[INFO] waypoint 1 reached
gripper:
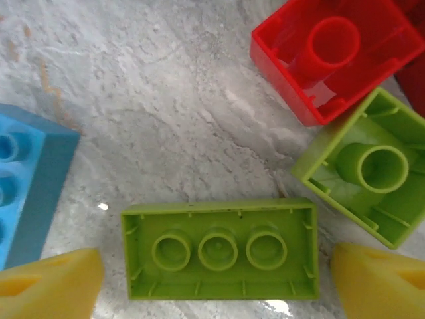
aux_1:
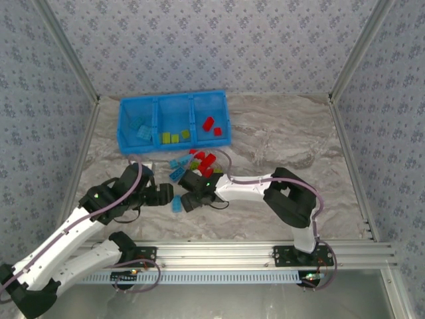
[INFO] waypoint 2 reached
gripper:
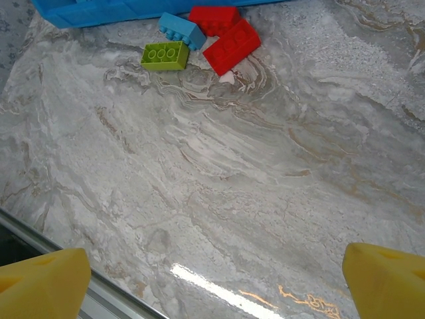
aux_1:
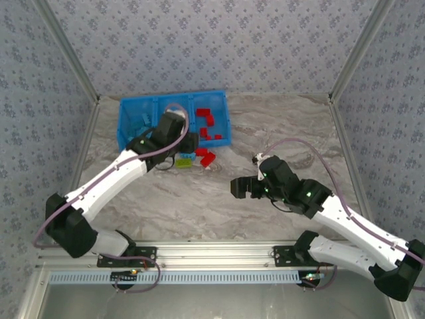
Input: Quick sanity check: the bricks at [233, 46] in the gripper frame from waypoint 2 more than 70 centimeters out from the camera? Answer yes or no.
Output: no
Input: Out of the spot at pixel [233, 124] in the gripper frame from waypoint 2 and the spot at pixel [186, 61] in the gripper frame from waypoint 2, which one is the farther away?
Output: the spot at pixel [186, 61] in the gripper frame from waypoint 2
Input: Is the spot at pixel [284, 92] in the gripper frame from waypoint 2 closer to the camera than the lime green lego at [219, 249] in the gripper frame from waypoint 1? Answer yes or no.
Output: no
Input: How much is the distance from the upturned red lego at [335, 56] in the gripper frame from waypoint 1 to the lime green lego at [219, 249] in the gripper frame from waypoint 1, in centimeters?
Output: 7.0 centimeters
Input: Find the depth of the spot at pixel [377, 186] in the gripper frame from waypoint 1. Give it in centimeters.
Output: 7.4 centimeters
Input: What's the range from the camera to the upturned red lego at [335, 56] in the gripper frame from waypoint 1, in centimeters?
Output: 7.1 centimeters
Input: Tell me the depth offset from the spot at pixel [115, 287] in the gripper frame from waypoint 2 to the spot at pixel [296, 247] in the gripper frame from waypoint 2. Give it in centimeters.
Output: -7.9 centimeters
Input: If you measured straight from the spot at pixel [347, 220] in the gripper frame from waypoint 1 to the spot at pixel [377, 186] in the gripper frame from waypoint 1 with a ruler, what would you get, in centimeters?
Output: 2.3 centimeters
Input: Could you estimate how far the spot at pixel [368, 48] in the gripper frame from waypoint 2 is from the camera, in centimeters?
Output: 26.3 centimeters
